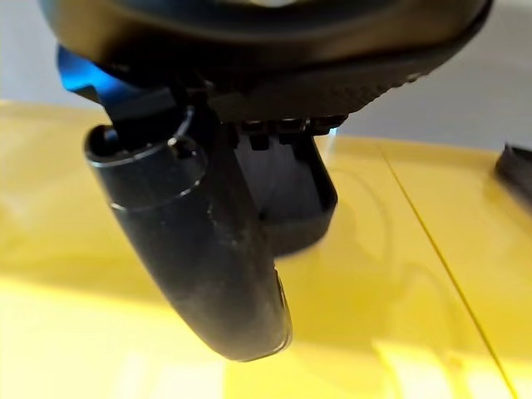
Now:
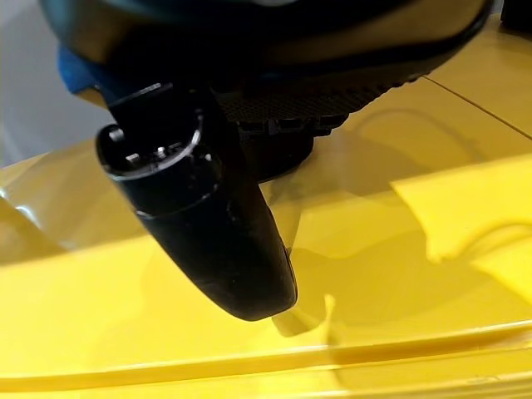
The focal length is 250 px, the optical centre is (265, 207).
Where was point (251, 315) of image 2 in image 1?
on the gripper
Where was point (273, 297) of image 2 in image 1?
on the gripper
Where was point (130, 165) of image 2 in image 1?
on the gripper
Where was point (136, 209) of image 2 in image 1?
on the gripper
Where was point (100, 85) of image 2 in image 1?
on the gripper
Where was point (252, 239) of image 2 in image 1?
on the gripper
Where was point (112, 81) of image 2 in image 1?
on the gripper
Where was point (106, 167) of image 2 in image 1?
on the gripper
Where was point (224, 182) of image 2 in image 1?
on the gripper
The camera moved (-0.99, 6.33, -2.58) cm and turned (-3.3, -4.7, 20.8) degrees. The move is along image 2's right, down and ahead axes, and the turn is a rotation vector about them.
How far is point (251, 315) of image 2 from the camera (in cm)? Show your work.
Same point in image 1: it moves with the camera, so can't triangulate
Depth by eye ≈ 7.5 cm
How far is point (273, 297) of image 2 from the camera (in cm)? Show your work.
Same point in image 1: it moves with the camera, so can't triangulate
Depth by eye ≈ 7.2 cm
